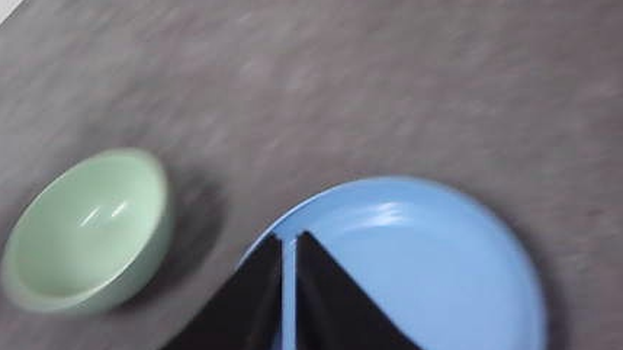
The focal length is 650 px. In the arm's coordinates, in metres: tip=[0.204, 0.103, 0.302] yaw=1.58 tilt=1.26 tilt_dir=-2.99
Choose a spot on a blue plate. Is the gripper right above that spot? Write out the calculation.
Blue plate: at (420, 295)
Spot straight below the gripper: below the image
Error right in the image ~ -0.029 m
Error up in the image ~ 0.157 m
Image right, in the arm's axes = (cos(yaw), sin(yaw)) = (cos(1.58), sin(1.58)) = (-0.009, 1.000)
Image up, in the arm's axes = (-sin(yaw), cos(yaw)) = (-1.000, -0.009)
Move = error right * image right + error up * image up = -0.029 * (-0.009, 1.000) + 0.157 * (-1.000, -0.009) = (-0.157, -0.030) m
Target = tip + move = (0.204, 0.103) + (-0.157, -0.030) = (0.047, 0.073) m
Distance to move = sqrt((-0.157)**2 + (-0.030)**2) = 0.160 m
Lined up (within 0.02 m)? 0.160 >= 0.02, so no
